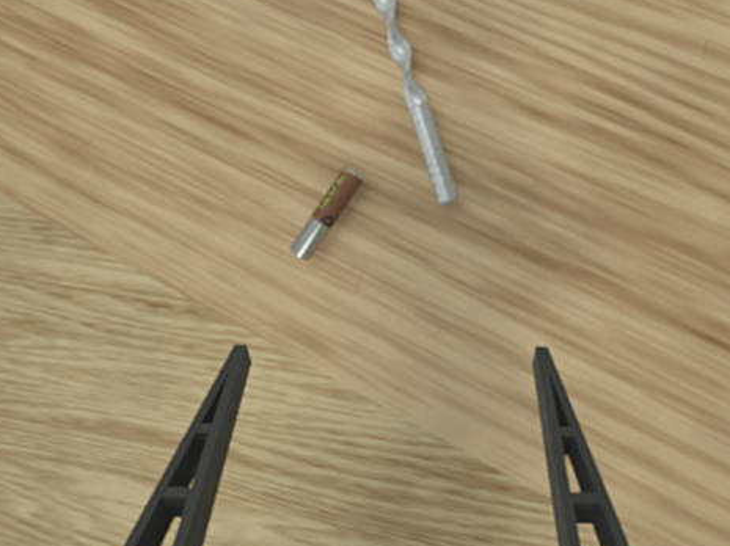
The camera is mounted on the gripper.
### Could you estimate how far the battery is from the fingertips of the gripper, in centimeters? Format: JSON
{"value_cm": 12.9}

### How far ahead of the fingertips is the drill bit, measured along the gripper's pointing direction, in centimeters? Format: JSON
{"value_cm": 14.2}

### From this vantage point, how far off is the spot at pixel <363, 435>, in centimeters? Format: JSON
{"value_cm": 27.2}

